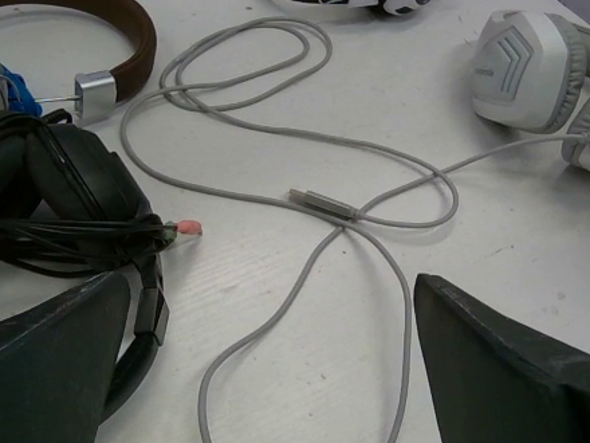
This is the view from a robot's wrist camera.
How far is pixel (467, 159) located from pixel (248, 27) (cm)? Round it. Use a full sentence. -> The actual distance between pixel (467, 159) and pixel (248, 27) is close to 23 cm.
How far away from the viewer does pixel (488, 77) sit (cm)? Round it. Use a full sentence. -> Pixel (488, 77) lies at roughly 44 cm from the camera.
Tell me how far into the scene pixel (258, 2) sits, measured from the camera. In cm, please. Round it. Use a full sentence. -> Relative to the camera, pixel (258, 2) sits at a depth of 52 cm.
I'd like to know which is nearer the camera: pixel (48, 357) or pixel (248, 27). Use a full sentence. -> Checking pixel (48, 357) against pixel (248, 27), the one with less depth is pixel (48, 357).
